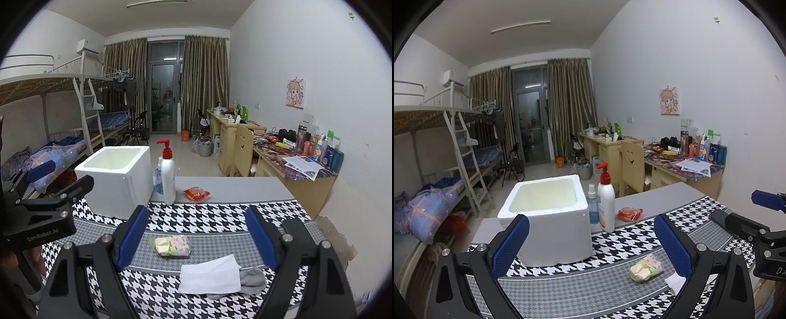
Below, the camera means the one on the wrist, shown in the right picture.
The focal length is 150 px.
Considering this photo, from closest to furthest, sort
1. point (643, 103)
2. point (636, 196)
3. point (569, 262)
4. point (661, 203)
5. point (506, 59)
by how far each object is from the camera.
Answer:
point (569, 262) → point (661, 203) → point (636, 196) → point (643, 103) → point (506, 59)

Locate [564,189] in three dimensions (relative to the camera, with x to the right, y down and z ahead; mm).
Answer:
(-72, 51, 406)

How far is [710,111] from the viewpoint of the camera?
91.1cm

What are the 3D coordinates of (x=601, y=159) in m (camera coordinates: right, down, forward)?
(0.156, -0.166, 2.192)

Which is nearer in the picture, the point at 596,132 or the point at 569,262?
the point at 569,262

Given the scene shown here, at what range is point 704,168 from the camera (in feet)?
2.686

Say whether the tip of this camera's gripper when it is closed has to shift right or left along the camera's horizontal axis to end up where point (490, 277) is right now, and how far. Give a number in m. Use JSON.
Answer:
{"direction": "left", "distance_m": 0.044}

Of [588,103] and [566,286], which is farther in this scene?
[588,103]

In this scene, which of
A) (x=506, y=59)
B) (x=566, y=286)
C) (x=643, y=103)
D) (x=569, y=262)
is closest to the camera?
(x=566, y=286)

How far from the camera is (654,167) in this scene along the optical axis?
3.424 ft

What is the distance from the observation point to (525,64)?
9.493 feet

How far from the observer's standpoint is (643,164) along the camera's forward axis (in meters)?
1.122

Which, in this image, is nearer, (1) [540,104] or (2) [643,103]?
(2) [643,103]

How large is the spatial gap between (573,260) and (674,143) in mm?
1352

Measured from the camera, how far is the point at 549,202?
0.409 m

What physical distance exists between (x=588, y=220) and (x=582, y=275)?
0.465ft

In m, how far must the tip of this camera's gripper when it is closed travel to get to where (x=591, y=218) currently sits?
0.343

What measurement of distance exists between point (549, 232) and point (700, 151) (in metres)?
1.272

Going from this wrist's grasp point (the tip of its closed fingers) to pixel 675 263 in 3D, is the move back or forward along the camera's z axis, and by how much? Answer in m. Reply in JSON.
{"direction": "back", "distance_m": 0.063}

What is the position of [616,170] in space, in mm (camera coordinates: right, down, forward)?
(335, -5, 1975)

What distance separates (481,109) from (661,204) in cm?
302.1

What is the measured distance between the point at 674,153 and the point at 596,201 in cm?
101.8

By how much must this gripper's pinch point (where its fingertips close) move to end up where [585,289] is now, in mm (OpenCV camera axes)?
(-11, 209, 111)

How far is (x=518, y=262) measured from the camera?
0.993 ft

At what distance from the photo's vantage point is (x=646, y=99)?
1738mm

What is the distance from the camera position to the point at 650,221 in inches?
17.19

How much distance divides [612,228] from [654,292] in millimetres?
223
